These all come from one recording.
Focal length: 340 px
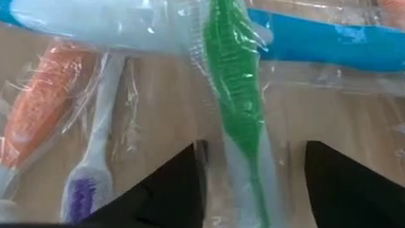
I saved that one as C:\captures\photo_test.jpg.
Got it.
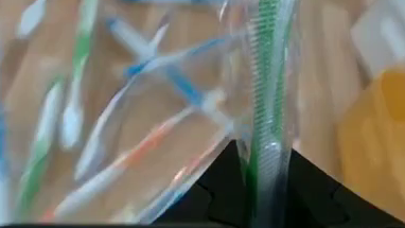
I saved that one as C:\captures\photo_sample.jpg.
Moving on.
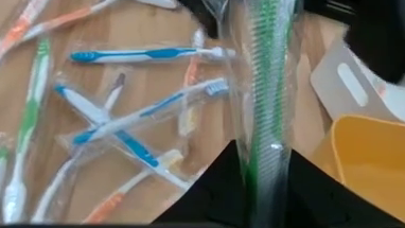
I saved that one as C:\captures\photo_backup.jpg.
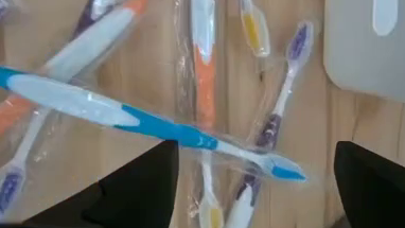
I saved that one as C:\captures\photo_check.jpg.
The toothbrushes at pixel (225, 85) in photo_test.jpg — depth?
0.082 metres.

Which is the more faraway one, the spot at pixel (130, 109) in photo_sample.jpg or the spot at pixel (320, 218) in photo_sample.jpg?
The spot at pixel (130, 109) in photo_sample.jpg.

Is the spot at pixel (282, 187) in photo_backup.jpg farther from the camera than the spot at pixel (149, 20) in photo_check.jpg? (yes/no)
No.

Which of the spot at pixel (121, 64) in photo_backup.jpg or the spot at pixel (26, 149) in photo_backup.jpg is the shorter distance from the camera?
The spot at pixel (26, 149) in photo_backup.jpg.

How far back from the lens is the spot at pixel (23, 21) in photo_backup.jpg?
0.348 metres.

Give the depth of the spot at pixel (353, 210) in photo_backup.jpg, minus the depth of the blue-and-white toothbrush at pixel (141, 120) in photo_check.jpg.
-0.116 metres.

